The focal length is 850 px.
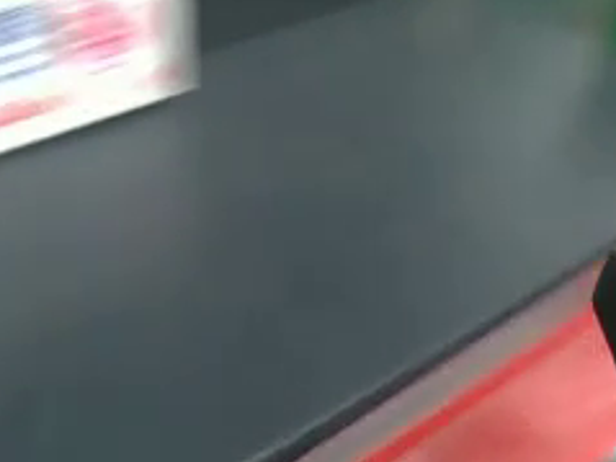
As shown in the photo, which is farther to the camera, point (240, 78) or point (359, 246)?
point (240, 78)

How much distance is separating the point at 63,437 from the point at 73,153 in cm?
10.2

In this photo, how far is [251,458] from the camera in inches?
6.71

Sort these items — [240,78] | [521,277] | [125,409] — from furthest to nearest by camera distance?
[240,78]
[521,277]
[125,409]

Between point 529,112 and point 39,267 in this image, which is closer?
point 39,267

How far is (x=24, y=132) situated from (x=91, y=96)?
26 millimetres

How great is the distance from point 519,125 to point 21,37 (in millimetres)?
155

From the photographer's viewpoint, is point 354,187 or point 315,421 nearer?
point 315,421

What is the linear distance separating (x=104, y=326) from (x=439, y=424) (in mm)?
83

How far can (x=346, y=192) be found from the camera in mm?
235

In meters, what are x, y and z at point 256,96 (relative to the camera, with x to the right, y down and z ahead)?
(-0.018, -0.042, 0.276)

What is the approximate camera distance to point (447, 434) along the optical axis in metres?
0.204

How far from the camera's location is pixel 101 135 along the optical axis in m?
0.250

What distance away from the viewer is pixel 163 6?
0.282 m

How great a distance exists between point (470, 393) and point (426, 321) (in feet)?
0.069

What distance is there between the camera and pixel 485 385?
0.687ft

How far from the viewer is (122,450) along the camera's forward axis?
0.539 feet

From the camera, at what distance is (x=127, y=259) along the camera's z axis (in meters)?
0.204

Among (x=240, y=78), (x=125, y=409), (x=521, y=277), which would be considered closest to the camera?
(x=125, y=409)

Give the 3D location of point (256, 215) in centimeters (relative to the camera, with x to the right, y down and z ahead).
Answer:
(-1.4, -0.4, 22.3)

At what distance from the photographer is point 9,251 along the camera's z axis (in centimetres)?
20.2

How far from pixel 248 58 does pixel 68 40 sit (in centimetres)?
6.4

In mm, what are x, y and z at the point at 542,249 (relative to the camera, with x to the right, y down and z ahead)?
(60, 5, 227)
